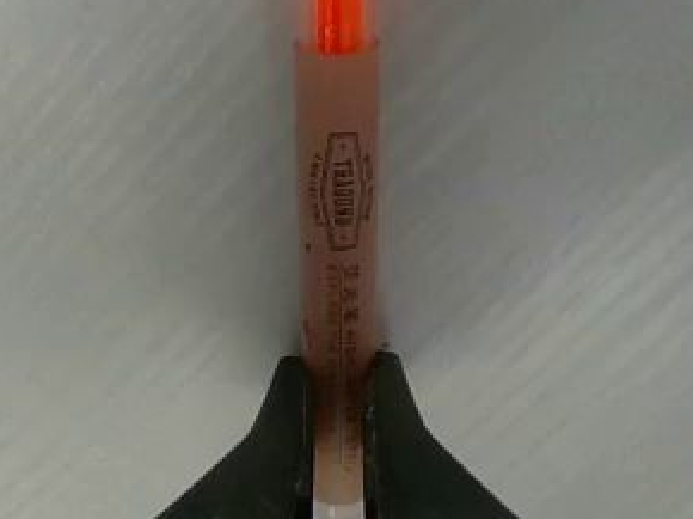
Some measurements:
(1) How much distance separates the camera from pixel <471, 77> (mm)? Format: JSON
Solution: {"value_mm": 128}
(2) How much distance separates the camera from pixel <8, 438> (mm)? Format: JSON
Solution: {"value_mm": 155}
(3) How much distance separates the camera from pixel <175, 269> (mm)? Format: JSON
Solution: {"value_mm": 141}
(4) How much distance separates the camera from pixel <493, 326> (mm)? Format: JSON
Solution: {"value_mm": 150}
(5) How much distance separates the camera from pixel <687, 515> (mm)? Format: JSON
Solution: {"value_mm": 175}
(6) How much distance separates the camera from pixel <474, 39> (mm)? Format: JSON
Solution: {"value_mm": 125}
